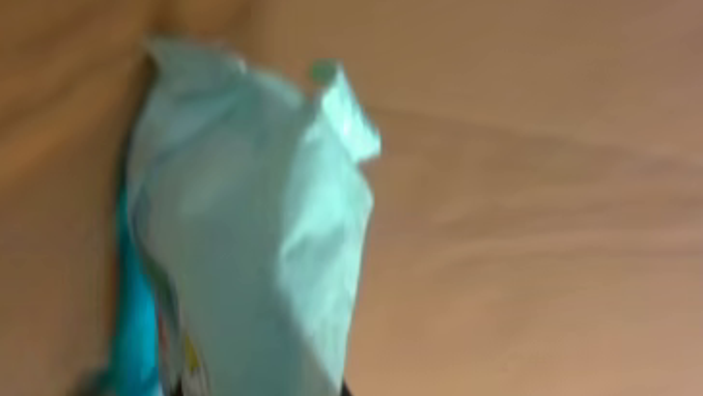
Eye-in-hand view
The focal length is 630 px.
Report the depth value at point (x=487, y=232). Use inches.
The depth is 18.4in.

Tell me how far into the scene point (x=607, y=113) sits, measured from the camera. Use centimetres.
Approximately 43.1cm.

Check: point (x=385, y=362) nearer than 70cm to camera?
Yes

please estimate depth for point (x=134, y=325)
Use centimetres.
Its depth is about 31.2cm.

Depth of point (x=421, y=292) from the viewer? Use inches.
19.2in or so.

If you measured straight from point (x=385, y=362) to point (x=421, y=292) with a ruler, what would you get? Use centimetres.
The distance is about 7.1cm.

